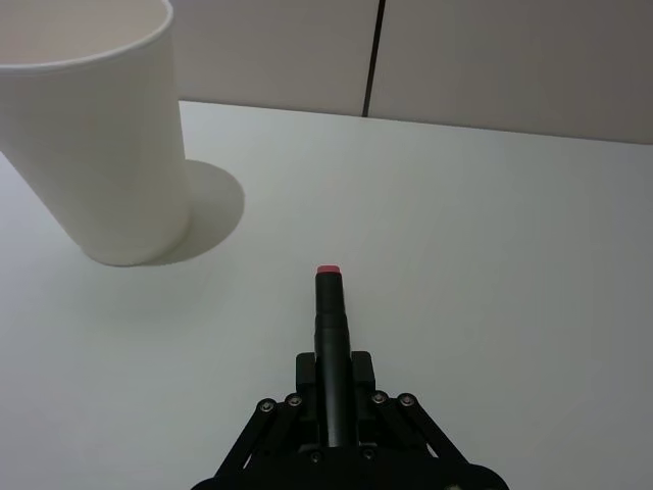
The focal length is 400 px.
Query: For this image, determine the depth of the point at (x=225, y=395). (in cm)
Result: Approx. 19.8 cm
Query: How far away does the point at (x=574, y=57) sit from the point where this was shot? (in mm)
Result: Approx. 299 mm
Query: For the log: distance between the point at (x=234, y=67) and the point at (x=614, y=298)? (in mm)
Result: Approx. 320 mm
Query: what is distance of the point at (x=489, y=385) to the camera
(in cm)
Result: Approx. 21.5 cm
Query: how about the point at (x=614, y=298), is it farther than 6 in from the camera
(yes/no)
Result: Yes
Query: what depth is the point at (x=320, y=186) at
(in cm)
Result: Approx. 29.3 cm
